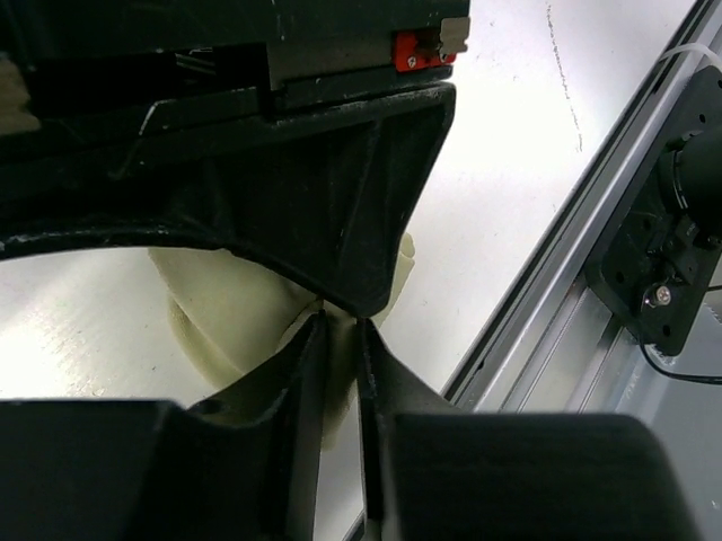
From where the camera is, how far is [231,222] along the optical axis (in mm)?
88

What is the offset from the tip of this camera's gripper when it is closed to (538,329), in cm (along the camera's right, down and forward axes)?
(9.0, 0.9, 5.7)

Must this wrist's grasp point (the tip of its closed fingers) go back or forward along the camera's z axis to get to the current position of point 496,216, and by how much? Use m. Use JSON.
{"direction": "forward", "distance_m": 0.062}

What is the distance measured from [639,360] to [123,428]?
253 millimetres

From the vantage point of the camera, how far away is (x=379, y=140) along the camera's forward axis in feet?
0.345

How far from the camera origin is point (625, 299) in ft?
0.715

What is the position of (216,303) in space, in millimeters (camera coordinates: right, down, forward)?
(-45, 10, 140)

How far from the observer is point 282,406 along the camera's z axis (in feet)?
0.249

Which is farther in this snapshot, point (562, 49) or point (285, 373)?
point (562, 49)

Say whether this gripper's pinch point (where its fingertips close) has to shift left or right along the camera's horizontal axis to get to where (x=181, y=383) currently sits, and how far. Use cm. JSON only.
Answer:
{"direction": "left", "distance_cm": 5.3}

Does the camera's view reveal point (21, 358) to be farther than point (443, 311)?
No

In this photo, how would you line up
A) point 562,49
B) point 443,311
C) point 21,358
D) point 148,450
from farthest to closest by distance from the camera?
point 562,49 → point 443,311 → point 21,358 → point 148,450

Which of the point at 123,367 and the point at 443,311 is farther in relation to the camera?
the point at 443,311

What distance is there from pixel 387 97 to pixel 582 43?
235mm

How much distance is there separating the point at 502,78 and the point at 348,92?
0.178 m

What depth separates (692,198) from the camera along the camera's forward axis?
0.769 ft

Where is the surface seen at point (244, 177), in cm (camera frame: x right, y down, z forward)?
(-2.3, -1.9, 8.7)

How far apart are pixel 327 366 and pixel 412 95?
8.4cm

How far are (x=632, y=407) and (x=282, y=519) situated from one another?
0.206 metres

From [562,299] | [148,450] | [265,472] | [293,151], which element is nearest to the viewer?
[148,450]

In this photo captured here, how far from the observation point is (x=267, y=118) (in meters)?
0.075

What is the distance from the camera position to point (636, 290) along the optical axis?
0.729 feet

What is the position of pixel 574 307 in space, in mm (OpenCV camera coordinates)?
(107, 17, 217)

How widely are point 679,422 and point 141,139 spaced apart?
273 millimetres

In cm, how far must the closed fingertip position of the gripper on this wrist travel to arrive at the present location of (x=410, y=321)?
4.3

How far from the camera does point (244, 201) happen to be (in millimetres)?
90

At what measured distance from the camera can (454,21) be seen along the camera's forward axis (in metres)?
0.086
